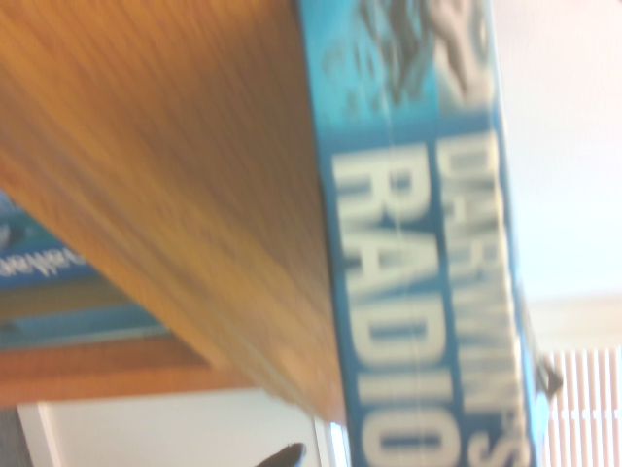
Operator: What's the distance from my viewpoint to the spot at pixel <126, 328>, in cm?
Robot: Around 31.3cm.
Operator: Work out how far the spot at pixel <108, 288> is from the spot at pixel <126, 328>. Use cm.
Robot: Just about 2.5cm.
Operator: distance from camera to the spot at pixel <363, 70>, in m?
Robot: The spot at pixel <363, 70> sits about 0.089m away.
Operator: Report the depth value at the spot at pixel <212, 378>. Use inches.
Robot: 11.3in from the camera.
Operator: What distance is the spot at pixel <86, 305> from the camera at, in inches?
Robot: The spot at pixel <86, 305> sits about 12.7in away.
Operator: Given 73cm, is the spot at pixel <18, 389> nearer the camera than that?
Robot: yes
